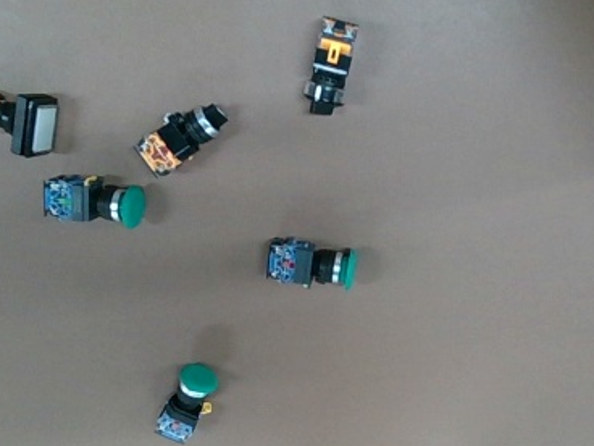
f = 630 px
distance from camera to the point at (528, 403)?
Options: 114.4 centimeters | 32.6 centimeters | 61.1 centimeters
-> 61.1 centimeters
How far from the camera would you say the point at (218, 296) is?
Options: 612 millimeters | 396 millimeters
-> 612 millimeters
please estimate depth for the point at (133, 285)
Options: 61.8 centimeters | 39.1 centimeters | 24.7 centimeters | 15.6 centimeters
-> 61.8 centimeters
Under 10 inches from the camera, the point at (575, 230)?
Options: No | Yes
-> No
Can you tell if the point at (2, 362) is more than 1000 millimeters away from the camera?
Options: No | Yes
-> No
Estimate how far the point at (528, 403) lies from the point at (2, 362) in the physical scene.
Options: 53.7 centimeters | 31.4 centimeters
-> 53.7 centimeters
